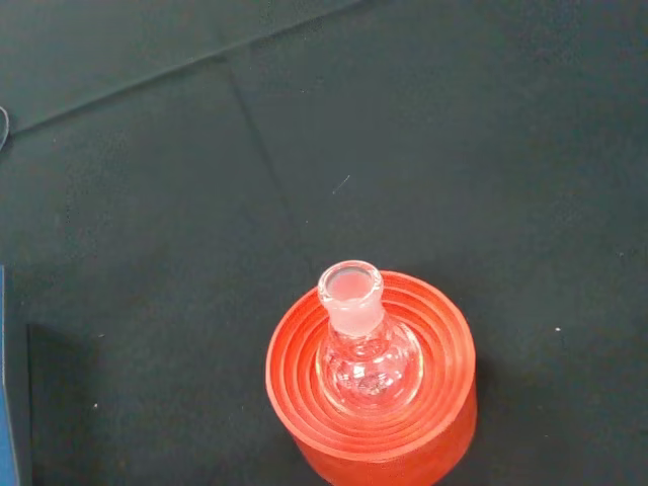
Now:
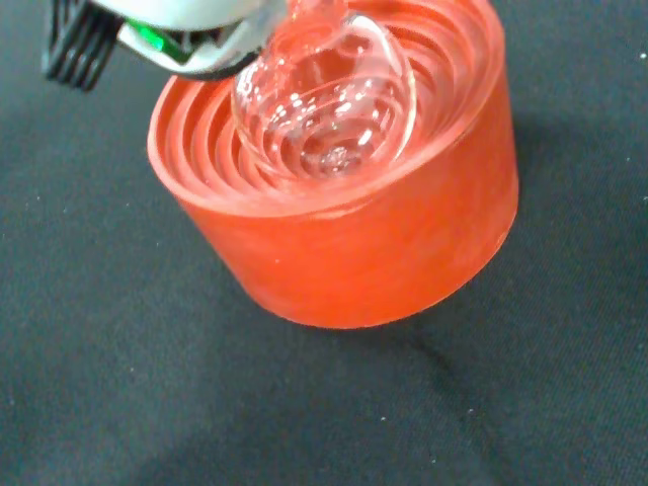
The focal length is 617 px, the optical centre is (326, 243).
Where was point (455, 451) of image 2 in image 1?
out of view
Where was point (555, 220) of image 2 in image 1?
[495, 441]
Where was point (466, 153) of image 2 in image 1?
[450, 427]
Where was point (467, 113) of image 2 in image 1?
[453, 408]
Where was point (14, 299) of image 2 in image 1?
[140, 435]
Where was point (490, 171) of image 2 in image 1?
[462, 427]
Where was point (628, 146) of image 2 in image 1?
[541, 396]
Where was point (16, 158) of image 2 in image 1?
[125, 309]
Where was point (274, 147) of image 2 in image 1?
[339, 389]
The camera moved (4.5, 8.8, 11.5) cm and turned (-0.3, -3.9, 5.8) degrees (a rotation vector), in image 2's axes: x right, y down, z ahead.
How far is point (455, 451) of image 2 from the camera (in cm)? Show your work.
Match in image 1: out of view, so can't triangulate
Depth ≈ 14.0 cm
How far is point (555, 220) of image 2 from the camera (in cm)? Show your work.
Match in image 1: (495, 441)
Lens distortion: small
Corrected for the turn = (495, 441) rotated by (0.3, 3.9, -5.8) degrees = (560, 421)
Shift in y = 421 - 220 = 201 px
Pixels from centre = 421 - 243 = 178 px
Depth = (focal length × move down - pixels from centre × move ahead) / shift = (617 × 8.8 - 178 × 11.5) / 201 = (5429.6 - 2047) / 201 = 3382.6 / 201 = 16.8 cm
